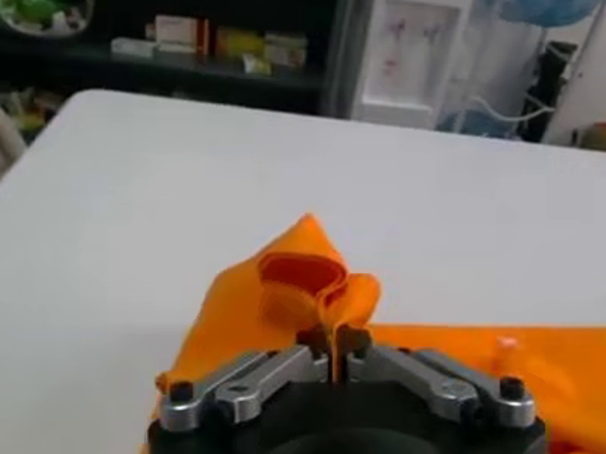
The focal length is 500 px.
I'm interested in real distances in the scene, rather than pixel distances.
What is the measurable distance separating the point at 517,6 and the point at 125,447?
1625mm

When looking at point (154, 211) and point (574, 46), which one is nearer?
point (154, 211)

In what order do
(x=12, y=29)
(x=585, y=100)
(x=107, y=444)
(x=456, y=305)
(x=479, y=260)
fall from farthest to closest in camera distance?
(x=585, y=100) > (x=12, y=29) > (x=479, y=260) > (x=456, y=305) > (x=107, y=444)

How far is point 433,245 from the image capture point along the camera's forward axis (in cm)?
46.1

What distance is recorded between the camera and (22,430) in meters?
0.27

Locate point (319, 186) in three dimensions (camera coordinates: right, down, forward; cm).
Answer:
(1.7, -4.2, 51.2)

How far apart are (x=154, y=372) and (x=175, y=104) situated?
39.3 cm

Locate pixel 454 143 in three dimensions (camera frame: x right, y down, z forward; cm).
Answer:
(19.5, -10.7, 64.1)

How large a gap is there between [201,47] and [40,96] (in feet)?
2.04

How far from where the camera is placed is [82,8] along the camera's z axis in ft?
5.44

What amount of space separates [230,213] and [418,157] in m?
0.26

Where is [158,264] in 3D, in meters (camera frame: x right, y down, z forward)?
(-0.112, 0.029, 0.388)

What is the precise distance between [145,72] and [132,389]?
1459 millimetres

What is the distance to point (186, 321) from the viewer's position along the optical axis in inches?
13.73

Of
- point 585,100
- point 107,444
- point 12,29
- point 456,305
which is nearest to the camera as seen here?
point 107,444

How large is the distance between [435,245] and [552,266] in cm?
10.9

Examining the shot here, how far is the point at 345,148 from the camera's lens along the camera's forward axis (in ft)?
1.93

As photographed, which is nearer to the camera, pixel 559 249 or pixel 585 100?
pixel 559 249

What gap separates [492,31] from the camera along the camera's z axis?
1810 millimetres

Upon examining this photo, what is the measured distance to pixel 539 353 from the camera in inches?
14.09

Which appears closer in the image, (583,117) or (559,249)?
(559,249)

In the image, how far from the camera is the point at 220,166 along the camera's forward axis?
0.52m

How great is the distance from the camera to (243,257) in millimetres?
411
